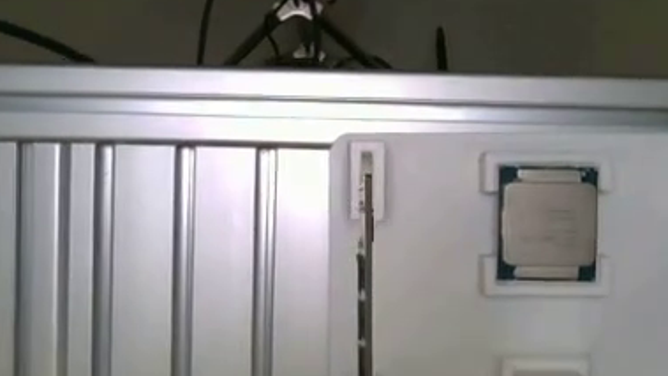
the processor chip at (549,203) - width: 43mm
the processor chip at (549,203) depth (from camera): 312mm
